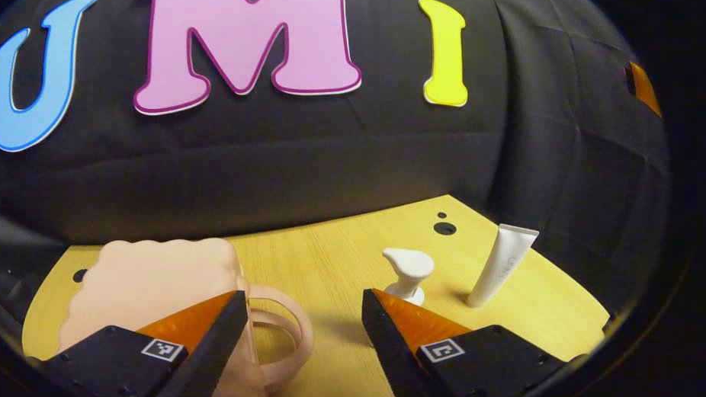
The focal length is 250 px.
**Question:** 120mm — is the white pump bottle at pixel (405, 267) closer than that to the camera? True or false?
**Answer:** False

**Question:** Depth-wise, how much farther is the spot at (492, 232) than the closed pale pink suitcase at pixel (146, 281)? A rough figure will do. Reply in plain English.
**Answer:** The extra depth of the spot at (492, 232) over the closed pale pink suitcase at pixel (146, 281) is 381mm.

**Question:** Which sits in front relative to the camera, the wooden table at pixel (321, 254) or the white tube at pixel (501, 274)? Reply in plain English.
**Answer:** From the camera's viewpoint, the closer of the wooden table at pixel (321, 254) and the white tube at pixel (501, 274) is the white tube.

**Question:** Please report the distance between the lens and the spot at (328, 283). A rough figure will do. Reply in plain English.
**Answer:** The z-distance from the camera to the spot at (328, 283) is 409mm.

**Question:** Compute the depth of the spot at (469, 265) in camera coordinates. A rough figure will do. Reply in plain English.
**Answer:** In camera coordinates, the spot at (469, 265) has a depth of 452mm.

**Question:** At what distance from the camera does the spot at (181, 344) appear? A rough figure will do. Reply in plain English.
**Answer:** The range from the camera to the spot at (181, 344) is 65mm.

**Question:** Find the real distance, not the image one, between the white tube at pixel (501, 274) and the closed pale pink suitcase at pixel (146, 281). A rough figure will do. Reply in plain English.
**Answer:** The 3D distance between the white tube at pixel (501, 274) and the closed pale pink suitcase at pixel (146, 281) comes to 436mm.

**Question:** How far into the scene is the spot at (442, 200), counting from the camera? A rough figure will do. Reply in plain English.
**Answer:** The spot at (442, 200) is at a depth of 703mm.

